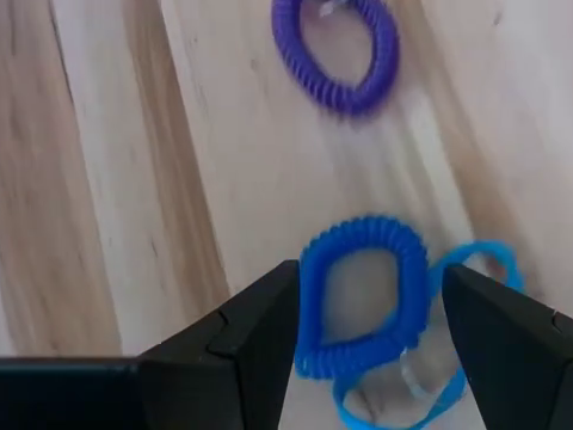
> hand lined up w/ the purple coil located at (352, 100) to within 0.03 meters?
No.
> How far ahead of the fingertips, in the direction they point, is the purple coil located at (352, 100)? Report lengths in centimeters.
4.5
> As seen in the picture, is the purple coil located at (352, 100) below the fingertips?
No.
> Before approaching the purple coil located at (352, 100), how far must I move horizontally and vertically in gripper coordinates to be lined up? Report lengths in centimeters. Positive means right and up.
[-0.4, 4.8]
